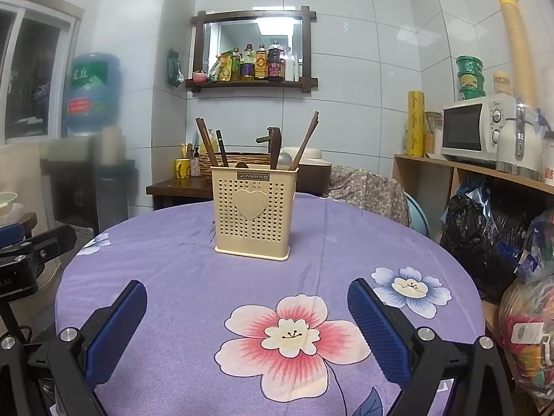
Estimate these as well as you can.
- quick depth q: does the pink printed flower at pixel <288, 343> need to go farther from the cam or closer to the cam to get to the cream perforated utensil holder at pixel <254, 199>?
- farther
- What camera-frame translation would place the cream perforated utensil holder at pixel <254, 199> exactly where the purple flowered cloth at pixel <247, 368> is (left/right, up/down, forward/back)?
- left by 11 millimetres, down by 166 millimetres and back by 203 millimetres
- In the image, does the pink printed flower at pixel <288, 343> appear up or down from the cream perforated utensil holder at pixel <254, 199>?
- down
